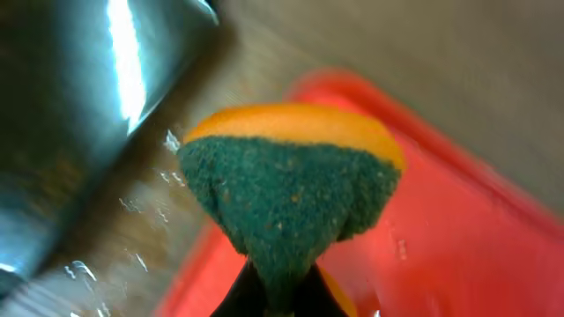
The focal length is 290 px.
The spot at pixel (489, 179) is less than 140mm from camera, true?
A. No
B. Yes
A

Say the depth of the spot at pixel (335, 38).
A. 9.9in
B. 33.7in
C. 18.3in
A

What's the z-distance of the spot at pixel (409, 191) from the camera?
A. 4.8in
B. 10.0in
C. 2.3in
B

